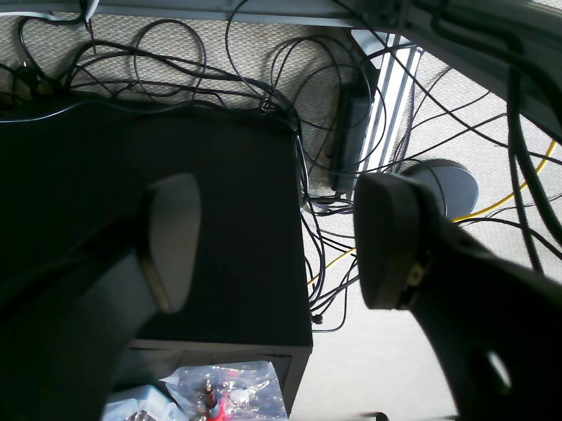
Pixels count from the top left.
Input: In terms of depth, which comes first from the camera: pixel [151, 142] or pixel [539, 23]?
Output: I'd say pixel [539, 23].
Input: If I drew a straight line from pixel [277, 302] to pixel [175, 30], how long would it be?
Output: ~51.5 cm
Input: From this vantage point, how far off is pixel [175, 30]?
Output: The camera is 56.1 cm from pixel [175, 30].
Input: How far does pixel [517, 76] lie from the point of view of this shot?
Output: The camera is 22.4 cm from pixel [517, 76].
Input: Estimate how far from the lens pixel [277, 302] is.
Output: I'd estimate 29.3 cm.
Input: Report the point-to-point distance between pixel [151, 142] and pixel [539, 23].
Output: Roughly 47.2 cm in a straight line.
